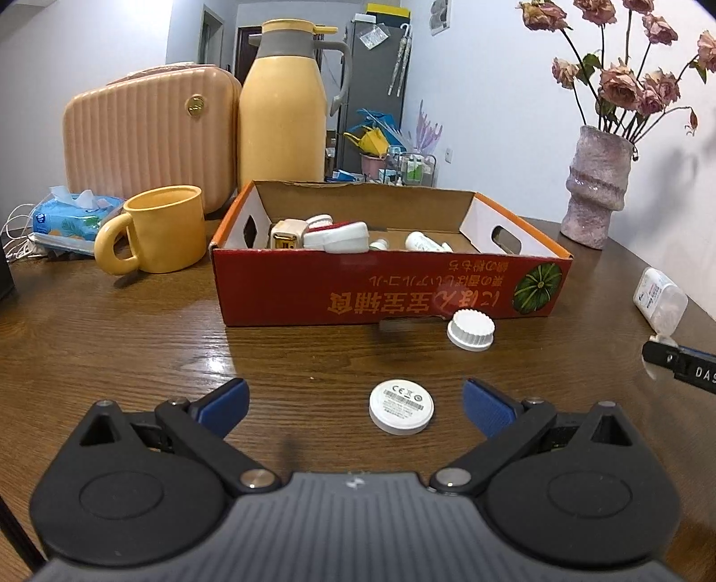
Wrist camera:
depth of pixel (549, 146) 36.9 in
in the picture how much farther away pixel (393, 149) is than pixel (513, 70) 45.8 in
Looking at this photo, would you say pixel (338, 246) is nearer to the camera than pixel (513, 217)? Yes
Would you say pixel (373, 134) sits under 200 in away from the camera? Yes
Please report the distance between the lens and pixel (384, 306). 10.8 in
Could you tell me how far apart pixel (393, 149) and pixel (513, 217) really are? 81.4 in
